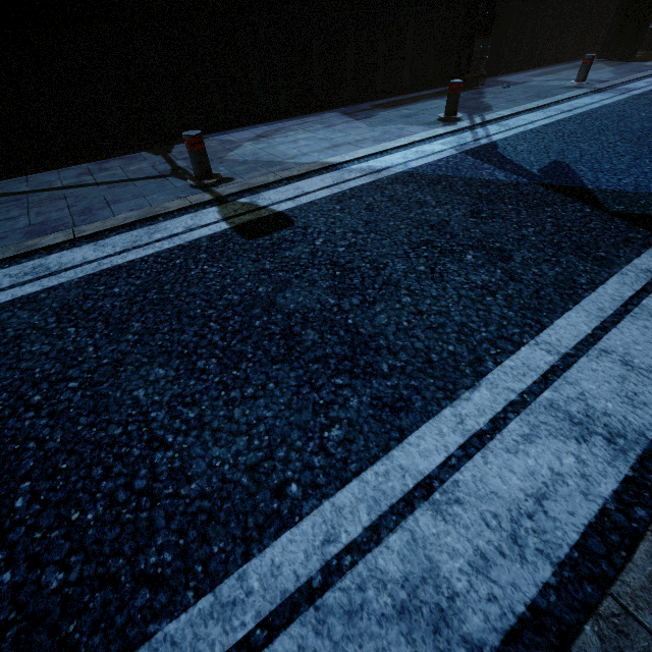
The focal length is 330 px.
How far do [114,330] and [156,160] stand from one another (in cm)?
427

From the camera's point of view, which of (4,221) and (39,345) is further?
(4,221)

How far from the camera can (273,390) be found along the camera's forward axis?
1.87 m

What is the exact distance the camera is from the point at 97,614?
46.6 inches

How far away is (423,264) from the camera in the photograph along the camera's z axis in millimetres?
2738

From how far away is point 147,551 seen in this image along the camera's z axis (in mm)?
1321

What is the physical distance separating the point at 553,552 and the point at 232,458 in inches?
55.2

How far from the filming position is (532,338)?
2064 mm

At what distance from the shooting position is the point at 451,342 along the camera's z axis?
2072 millimetres

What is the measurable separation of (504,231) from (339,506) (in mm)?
2863

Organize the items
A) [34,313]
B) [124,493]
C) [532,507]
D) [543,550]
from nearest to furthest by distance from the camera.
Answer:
[543,550], [532,507], [124,493], [34,313]

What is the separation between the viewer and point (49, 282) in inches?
111

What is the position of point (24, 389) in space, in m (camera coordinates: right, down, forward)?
(-1.82, 0.38, 1.97)

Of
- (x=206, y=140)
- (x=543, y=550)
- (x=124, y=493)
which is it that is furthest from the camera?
(x=206, y=140)

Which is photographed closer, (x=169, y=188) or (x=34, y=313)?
(x=34, y=313)

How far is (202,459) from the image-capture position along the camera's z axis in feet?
5.22

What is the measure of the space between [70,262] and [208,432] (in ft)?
8.25

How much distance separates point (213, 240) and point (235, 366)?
67.5 inches

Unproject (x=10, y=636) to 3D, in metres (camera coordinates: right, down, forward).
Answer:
(-1.12, 1.10, 1.15)

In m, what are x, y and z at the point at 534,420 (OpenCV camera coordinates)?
(1.06, 0.48, 1.66)

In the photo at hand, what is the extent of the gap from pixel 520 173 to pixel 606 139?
2.24 meters

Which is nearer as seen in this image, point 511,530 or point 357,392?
point 511,530

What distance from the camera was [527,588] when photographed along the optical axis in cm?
120
